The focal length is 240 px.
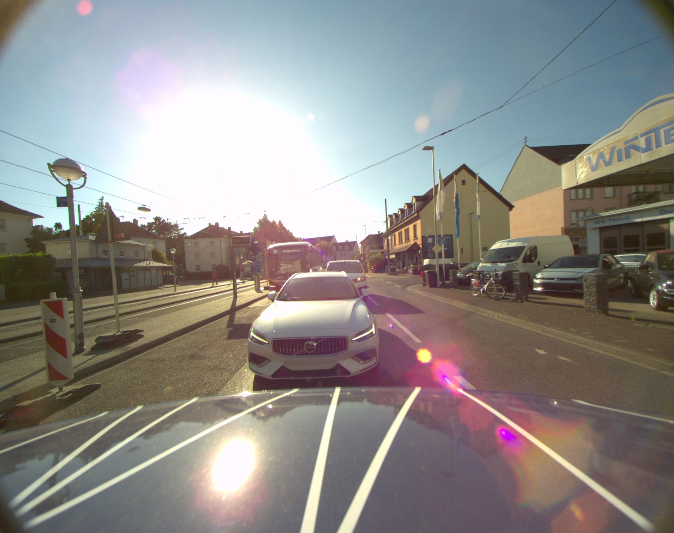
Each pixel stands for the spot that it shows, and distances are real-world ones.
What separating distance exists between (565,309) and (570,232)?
31297 mm

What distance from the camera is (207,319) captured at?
791cm

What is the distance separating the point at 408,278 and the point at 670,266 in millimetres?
19064

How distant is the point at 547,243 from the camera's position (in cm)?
1108

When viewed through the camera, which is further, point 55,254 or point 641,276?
point 55,254

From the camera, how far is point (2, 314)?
499 inches

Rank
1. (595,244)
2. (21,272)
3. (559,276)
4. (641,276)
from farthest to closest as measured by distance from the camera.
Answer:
(21,272) > (595,244) > (559,276) > (641,276)

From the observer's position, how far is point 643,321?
5.65 m

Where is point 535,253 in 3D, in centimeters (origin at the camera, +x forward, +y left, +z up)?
(1079, -900, 69)

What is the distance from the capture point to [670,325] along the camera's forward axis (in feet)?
17.3

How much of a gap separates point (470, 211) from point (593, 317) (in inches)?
1040

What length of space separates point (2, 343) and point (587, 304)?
15.2m

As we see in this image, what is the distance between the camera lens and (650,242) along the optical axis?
1682 cm

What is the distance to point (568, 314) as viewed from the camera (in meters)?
6.62

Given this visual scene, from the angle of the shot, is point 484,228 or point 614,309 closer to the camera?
point 614,309

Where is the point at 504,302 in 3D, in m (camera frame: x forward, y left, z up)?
(8.72, -6.12, -1.21)

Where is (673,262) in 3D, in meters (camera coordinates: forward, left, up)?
(6.14, -8.69, 0.17)

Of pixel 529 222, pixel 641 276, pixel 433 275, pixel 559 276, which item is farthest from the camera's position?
pixel 529 222

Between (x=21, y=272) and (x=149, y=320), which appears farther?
(x=21, y=272)

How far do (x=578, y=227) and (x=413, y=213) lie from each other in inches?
790

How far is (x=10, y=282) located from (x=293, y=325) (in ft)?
97.6

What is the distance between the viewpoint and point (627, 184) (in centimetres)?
752

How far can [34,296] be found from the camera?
1810 centimetres
